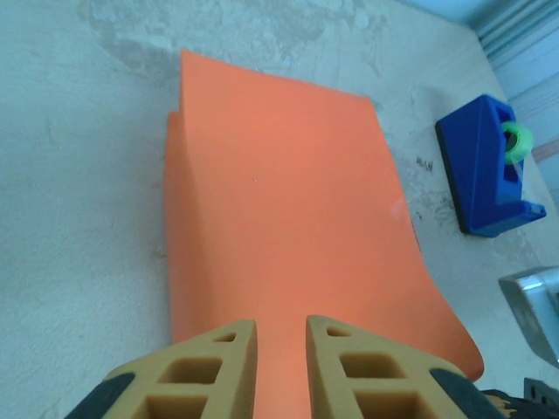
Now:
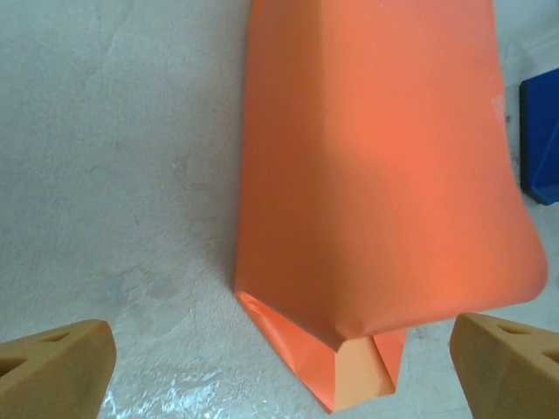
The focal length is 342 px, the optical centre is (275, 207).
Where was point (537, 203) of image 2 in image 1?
[484, 238]
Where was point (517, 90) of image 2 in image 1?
[433, 131]
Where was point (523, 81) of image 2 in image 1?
[437, 121]
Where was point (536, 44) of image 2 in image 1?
[444, 75]
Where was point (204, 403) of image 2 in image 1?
out of view
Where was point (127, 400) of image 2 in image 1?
out of view
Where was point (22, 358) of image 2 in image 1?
on the gripper
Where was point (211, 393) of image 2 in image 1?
out of view
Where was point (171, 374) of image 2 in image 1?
out of view
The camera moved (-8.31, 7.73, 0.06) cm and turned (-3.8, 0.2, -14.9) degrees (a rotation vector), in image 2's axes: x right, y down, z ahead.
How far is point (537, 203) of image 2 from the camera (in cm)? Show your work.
In image 1: (484, 238)
Lens distortion: small
Corrected for the turn = (484, 238) rotated by (3.8, -0.2, 14.9) degrees = (469, 267)
Shift in x = 469 - 537 = -68 px
Pixels from centre = 469 - 275 = 194 px
Depth = (focal length * move right - pixels from centre * move ahead) / shift = (342 * (-8.31) - 194 * 0.06) / (-68) = (-2842.02 - 11.64) / (-68) = -2853.66 / (-68) = 42.0 cm
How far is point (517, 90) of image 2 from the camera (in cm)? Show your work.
In image 1: (433, 131)
Lens distortion: small
Corrected for the turn = (433, 131) rotated by (3.8, -0.2, 14.9) degrees = (451, 151)
Shift in x = 451 - 517 = -66 px
Pixels from centre = 451 - 275 = 176 px
Depth = (focal length * move right - pixels from centre * move ahead) / shift = (342 * (-8.31) - 176 * 0.06) / (-66) = (-2842.02 - 10.56) / (-66) = -2852.58 / (-66) = 43.2 cm
